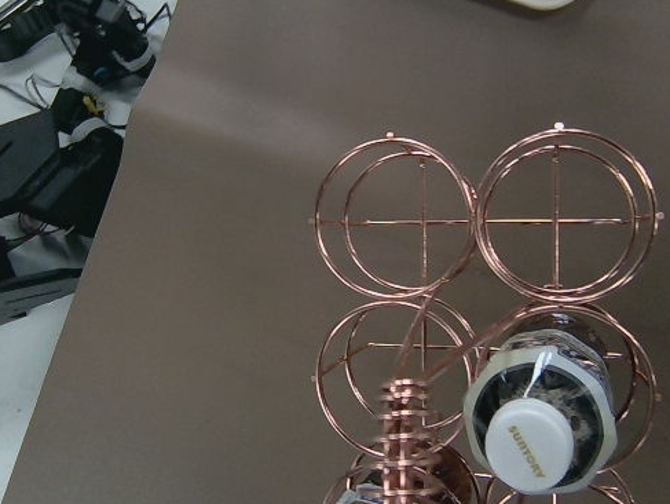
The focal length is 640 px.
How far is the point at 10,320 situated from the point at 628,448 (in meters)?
0.649

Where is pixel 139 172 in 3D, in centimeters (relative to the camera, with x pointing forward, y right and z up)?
(60.2, -18.2, 7.4)

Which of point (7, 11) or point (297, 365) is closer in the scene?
point (297, 365)

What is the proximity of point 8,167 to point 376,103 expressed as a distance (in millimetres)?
350

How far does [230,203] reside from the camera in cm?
57.9

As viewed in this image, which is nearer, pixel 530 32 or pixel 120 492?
pixel 530 32

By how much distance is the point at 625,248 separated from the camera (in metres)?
0.494

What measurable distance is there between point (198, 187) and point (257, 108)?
90 millimetres

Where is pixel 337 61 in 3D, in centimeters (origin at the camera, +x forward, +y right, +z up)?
(55.8, 0.2, 16.6)

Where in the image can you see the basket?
(483, 212)

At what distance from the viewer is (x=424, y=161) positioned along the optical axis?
0.530 metres

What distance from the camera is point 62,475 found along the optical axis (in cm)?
61.2

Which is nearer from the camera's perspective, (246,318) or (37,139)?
(246,318)

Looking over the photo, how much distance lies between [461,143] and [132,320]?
13.29 inches

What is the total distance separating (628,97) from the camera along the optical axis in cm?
49.6

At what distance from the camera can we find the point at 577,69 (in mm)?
507

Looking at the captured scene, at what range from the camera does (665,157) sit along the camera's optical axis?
1.600ft

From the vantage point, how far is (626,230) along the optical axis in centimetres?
49.4
